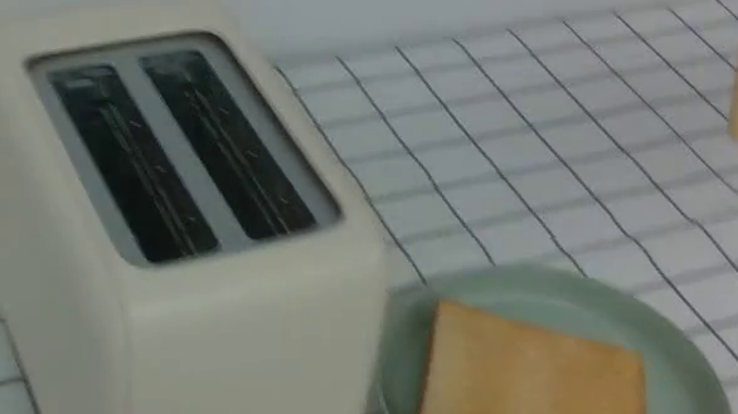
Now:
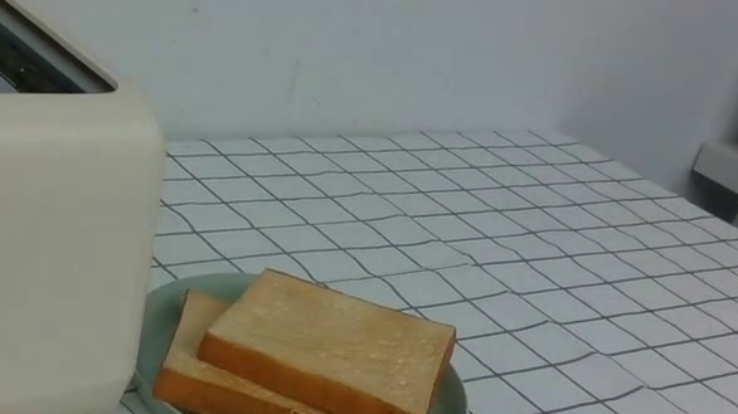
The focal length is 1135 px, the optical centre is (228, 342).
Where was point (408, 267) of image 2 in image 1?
[671, 220]
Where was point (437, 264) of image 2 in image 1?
[705, 213]
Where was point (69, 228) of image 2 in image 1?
[293, 364]
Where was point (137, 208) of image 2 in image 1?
[363, 335]
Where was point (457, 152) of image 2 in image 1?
out of view
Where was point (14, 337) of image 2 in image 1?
out of view
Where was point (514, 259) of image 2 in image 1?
out of view
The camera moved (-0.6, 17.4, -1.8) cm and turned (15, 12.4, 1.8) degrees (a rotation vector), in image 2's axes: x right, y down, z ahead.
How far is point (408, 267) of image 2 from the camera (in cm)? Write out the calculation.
In image 1: (671, 220)
Lens distortion: small
With the camera's turn undone = (671, 220) rotated by (-15, -12.4, -1.8) degrees = (407, 509)
Shift in y = 509 - 267 = 242 px
Pixels from centre = 509 - 342 = 167 px
Depth = (focal length * move down - pixels from centre * move ahead) / shift = (1135 * 17.4 - 167 * (-1.8)) / 242 = (19749 - (-300.6)) / 242 = 20049.6 / 242 = 82.8 cm
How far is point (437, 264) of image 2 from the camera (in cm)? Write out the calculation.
In image 1: (705, 213)
Lens distortion: small
With the camera's turn undone = (705, 213) rotated by (-15, -12.4, -1.8) degrees = (437, 501)
Shift in y = 501 - 264 = 237 px
Pixels from centre = 501 - 342 = 159 px
Depth = (focal length * move down - pixels from centre * move ahead) / shift = (1135 * 17.4 - 159 * (-1.8)) / 237 = (19749 - (-286.2)) / 237 = 20035.2 / 237 = 84.5 cm
